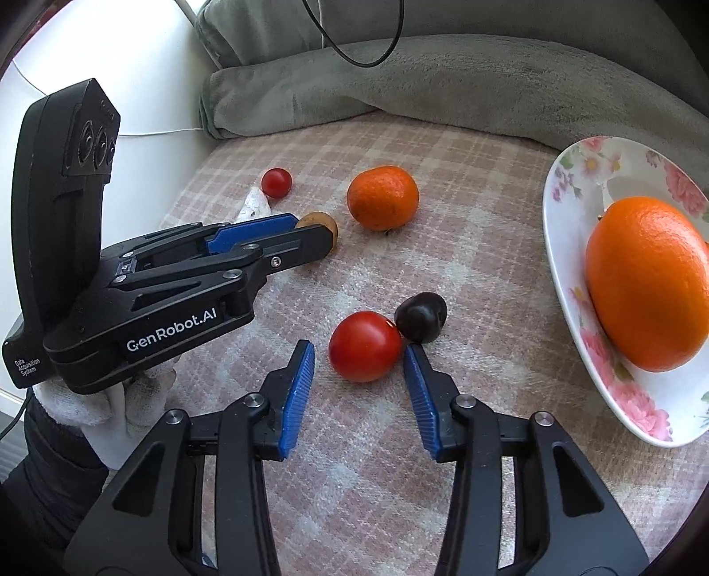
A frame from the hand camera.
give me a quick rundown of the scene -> A gripper is open around a small round red item and a dark one on a checked surface, with a small orange fruit and another little red item further back. A second black gripper, held by a gloved hand, comes in from the left. On the right there's a floral dish with a big orange fruit on it, and grey fabric is bunched up along the back.
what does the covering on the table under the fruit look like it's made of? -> Woven fabric
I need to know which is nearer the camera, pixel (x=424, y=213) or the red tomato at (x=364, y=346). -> I'd say the red tomato at (x=364, y=346).
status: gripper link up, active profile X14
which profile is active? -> The active profile is X14.
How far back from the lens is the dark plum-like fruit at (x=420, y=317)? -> It's about 11.3 centimeters away.
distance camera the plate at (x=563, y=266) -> Around 8.9 centimeters.
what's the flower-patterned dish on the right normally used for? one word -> Serving
